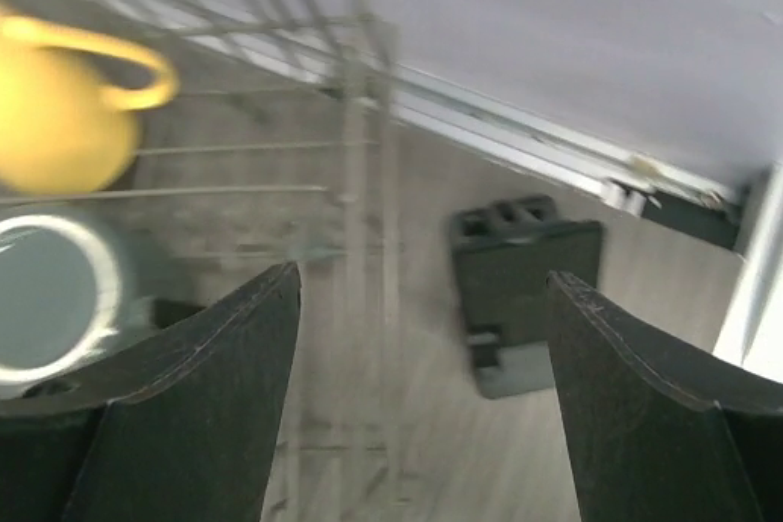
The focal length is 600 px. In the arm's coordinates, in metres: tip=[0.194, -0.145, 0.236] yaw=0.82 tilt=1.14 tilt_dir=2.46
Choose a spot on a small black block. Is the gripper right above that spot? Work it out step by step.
Small black block: pixel (519, 290)
Where the gripper would land: (465, 329)
Error right in the image ≈ 0.027 m
Error up in the image ≈ 0.017 m
Image right, in the arm's axes = (cos(yaw), sin(yaw)) = (cos(0.82), sin(0.82)) = (0.682, 0.731)
Image up, in the arm's axes = (-sin(yaw), cos(yaw)) = (-0.731, 0.682)
Move = error right × image right + error up × image up = 0.027 × (0.682, 0.731) + 0.017 × (-0.731, 0.682) = (0.006, 0.031) m
New position = tip + move = (0.194, -0.145) + (0.006, 0.031) = (0.200, -0.114) m
Distance to move = √(0.006² + 0.031²) = 0.032 m
Lined up (within 0.02 m)? 0.032 ≥ 0.02, so no
